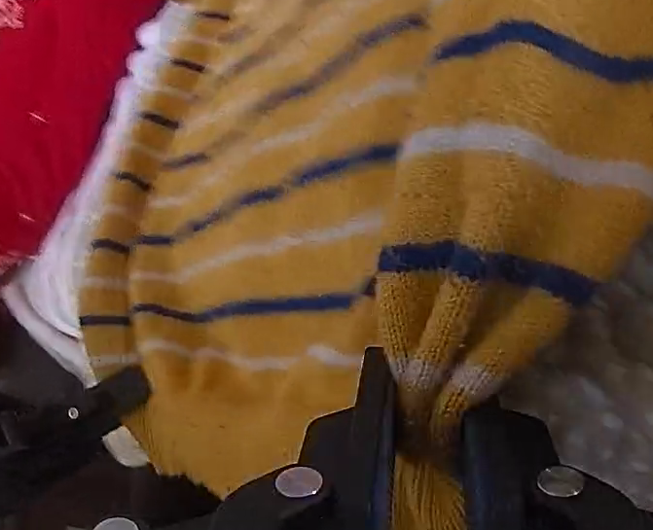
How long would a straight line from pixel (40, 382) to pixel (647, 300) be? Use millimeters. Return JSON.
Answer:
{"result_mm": 1003}
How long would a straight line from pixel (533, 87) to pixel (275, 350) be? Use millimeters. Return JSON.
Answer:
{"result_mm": 127}
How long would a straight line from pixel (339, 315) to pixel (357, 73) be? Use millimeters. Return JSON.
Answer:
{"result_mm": 83}
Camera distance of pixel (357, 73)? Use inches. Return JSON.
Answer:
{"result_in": 8}
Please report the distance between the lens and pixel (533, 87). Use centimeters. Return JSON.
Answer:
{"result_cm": 10}
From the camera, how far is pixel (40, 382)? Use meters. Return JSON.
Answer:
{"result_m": 0.92}
